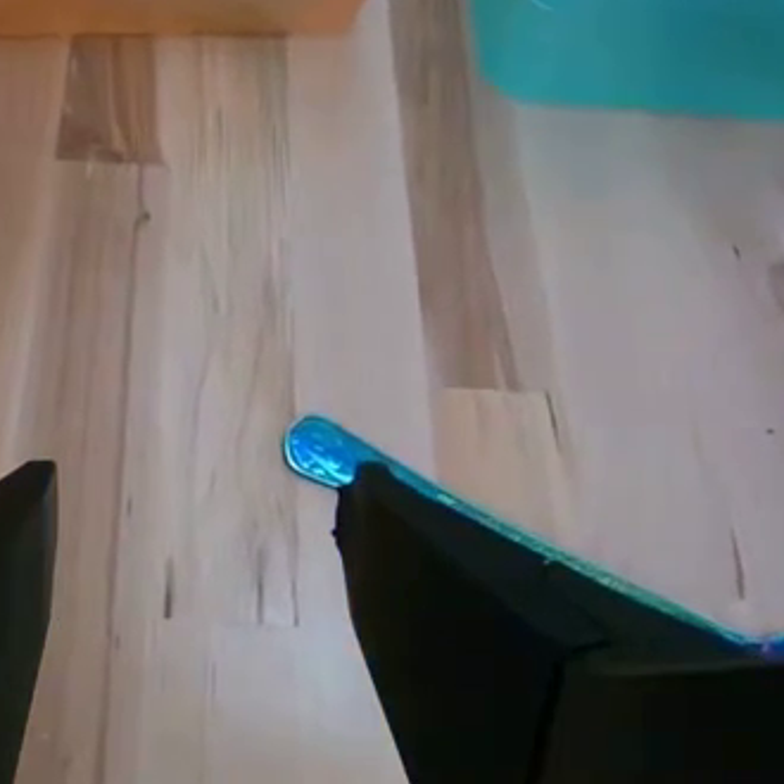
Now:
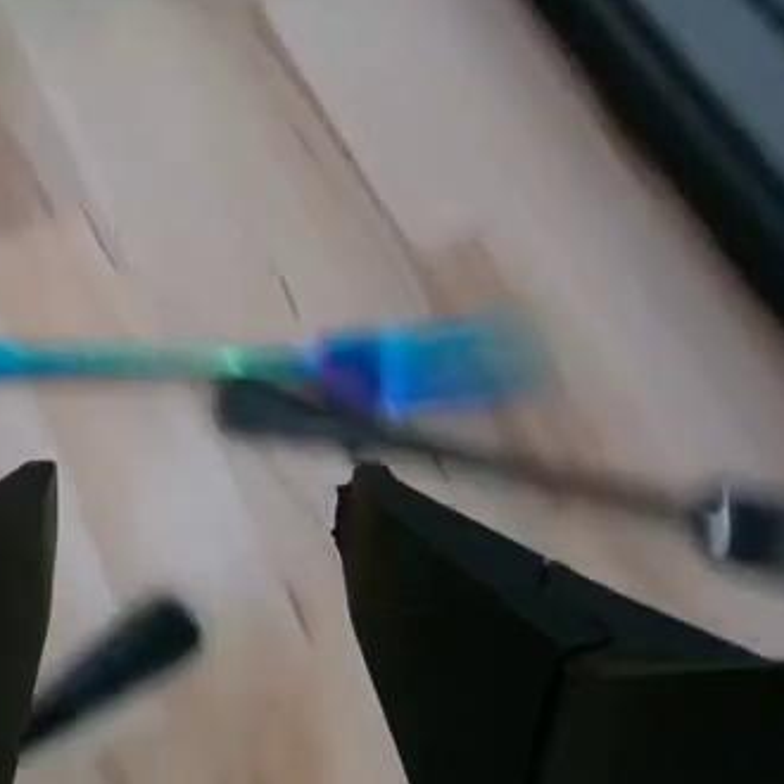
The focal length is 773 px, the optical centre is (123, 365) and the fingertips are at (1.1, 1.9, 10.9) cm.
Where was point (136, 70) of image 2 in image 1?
[636, 276]
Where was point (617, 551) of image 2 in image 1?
out of view
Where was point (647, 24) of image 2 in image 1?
out of view
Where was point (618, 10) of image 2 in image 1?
out of view
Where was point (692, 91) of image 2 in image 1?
out of view
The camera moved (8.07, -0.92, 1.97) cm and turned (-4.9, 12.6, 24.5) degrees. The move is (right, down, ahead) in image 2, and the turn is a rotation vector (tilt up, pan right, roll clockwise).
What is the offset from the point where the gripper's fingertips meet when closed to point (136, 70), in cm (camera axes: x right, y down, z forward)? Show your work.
Match in image 1: (636, 276)
Lens distortion: small
Corrected for the turn = (636, 276) rotated by (4.9, -12.6, -24.5) degrees = (346, 67)
Parallax in x = 346 − 136 = 210 px
Pixels from centre = 346 − 123 = 223 px
Depth = (focal length × move right − pixels from centre × move ahead) ÷ parallax = (773 × 8.07 − 223 × 1.97) ÷ 210 = (6238.11 − 439.31) ÷ 210 = 5798.8 ÷ 210 = 27.6 cm
Right of the camera = (x − centre x) × depth ÷ focal length = (136 − 123) × 27.6 ÷ 773 = 0.5 cm
Down from the camera = (y − centre y) × depth ÷ focal length = (70 − 365) × 27.6 ÷ 773 = -10.5 cm
Offset = (right, down, depth) − fingertips = (0.5, -10.5, 27.6) − (1.1, 1.9, 10.9) = (-0.6, -12.4, 16.7) cm
Between the fingers? no
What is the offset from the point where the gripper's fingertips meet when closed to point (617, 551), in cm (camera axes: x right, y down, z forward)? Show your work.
Match in image 1: out of view, so can't triangulate
Estimated depth ≈ 21.5 cm
Right of the camera ≈ 13.9 cm
Down from the camera ≈ 5.2 cm
Offset = (right, down, depth) − fingertips = (13.9, 5.2, 21.5) − (1.1, 1.9, 10.9) = (12.8, 3.3, 10.6) cm
Between the fingers? no
